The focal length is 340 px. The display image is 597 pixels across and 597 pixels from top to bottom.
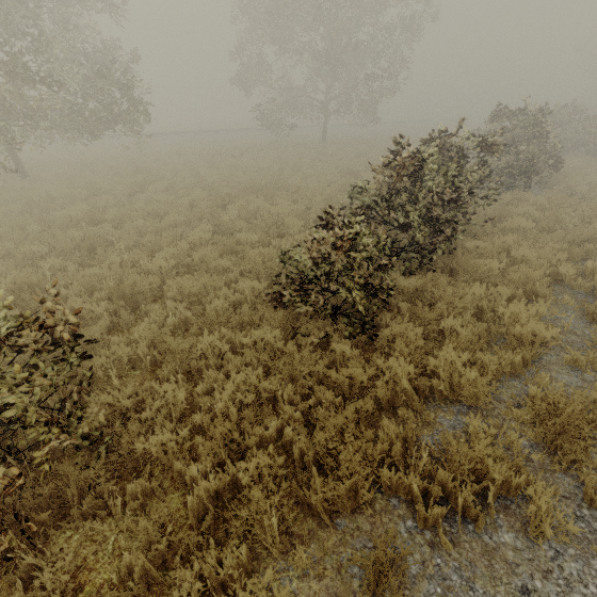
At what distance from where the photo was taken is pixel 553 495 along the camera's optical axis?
11.7 ft

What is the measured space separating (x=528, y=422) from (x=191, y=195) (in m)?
13.5

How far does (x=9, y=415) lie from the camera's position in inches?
118

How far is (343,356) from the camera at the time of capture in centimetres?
555

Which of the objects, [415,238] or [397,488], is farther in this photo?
[415,238]

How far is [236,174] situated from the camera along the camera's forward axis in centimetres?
1758

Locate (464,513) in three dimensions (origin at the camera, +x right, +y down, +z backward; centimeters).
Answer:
(162, 210, -340)

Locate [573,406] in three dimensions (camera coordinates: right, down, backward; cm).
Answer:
(303, 119, -379)

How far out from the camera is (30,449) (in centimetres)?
413

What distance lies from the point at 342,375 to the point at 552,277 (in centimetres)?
650

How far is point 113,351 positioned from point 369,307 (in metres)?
4.49

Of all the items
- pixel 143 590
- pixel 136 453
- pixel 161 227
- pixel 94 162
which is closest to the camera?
pixel 143 590

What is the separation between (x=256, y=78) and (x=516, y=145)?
2161cm

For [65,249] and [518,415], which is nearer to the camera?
[518,415]

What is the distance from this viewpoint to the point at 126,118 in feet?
57.3

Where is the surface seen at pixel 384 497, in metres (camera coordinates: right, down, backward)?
(0.89, 2.06, -3.61)

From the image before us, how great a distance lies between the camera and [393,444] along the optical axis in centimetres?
392

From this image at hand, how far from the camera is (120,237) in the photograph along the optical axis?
9901mm

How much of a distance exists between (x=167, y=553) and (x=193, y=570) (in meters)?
0.42

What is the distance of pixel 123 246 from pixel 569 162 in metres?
25.0

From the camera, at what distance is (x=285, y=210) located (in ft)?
37.6

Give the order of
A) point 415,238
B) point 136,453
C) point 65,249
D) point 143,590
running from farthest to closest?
point 65,249
point 415,238
point 136,453
point 143,590
